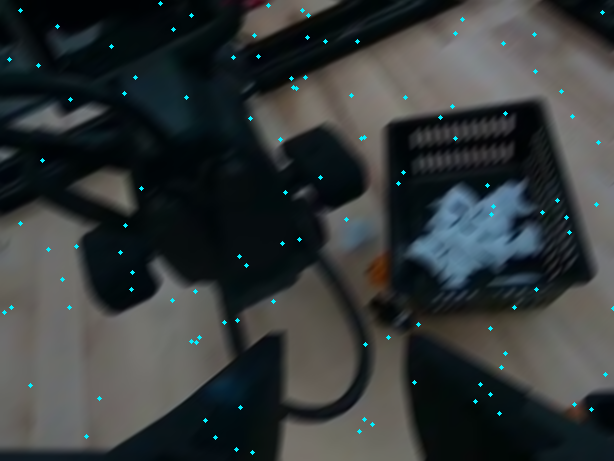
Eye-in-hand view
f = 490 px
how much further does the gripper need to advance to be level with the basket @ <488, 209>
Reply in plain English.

Along where the gripper points, the separation between its tips and the basket @ <488, 209> is 25.1 centimetres.

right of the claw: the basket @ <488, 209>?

yes

